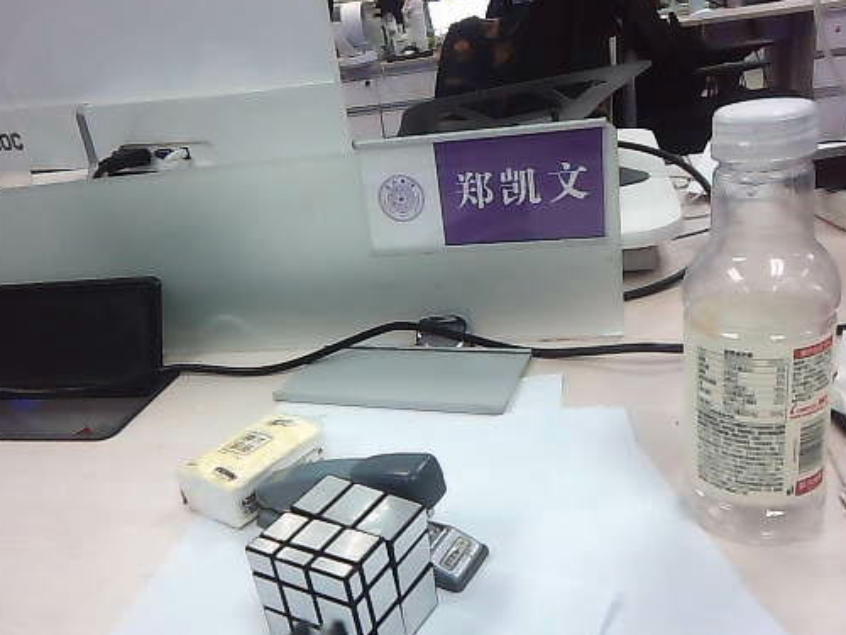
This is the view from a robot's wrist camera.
**In the real world, how long is the bottle? Reply in plain English.**
205 mm end to end.

**What's the 3D distance the bottle seen at (762,325) to the stapler seen at (405,473)? Reply in plain English.**
roughly 173 mm

**Which one is less deep in the scene, the silver cube or the stapler? Reply in plain English.**
The silver cube.

